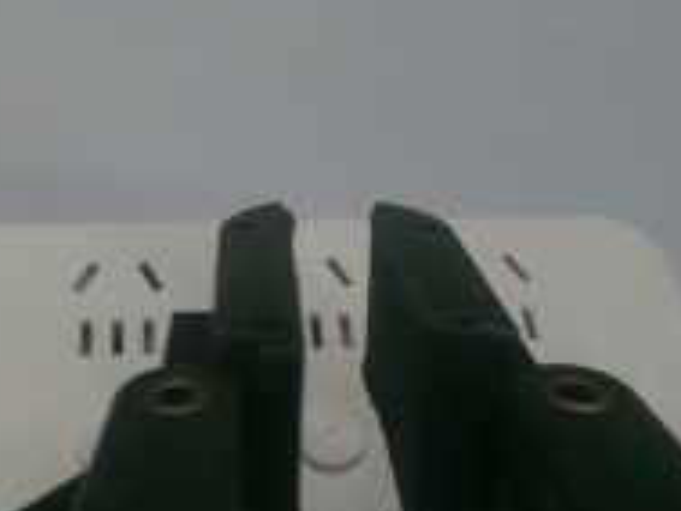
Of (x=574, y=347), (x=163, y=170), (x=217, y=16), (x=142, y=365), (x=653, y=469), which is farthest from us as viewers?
(x=217, y=16)

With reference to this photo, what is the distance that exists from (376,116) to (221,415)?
0.596 ft

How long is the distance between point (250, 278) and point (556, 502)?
3.9 cm

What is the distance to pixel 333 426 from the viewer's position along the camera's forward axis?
156 millimetres

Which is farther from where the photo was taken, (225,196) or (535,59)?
(535,59)

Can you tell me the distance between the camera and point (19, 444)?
0.14m

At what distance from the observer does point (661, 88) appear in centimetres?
27.2

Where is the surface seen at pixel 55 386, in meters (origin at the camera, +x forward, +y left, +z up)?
(0.148, 0.056, -0.026)

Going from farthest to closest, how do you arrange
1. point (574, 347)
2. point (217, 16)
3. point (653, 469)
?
point (217, 16), point (574, 347), point (653, 469)

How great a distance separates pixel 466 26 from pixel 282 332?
0.21 m

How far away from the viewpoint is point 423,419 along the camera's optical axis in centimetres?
8.0

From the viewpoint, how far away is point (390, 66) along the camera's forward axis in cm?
25.2

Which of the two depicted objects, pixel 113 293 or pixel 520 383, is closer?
pixel 520 383

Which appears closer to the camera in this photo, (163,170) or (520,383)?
(520,383)

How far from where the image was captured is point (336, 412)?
0.515ft

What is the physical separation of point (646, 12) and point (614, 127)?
0.06m

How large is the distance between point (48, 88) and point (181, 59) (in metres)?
0.04

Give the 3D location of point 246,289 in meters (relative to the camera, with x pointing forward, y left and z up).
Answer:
(0.085, 0.010, -0.004)

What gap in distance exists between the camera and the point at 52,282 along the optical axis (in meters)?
0.16

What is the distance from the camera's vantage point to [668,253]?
238mm

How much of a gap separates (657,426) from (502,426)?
0.044ft

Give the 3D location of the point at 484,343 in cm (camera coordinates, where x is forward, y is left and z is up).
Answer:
(7.8, -1.4, -0.8)

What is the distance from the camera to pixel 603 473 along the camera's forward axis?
0.07m
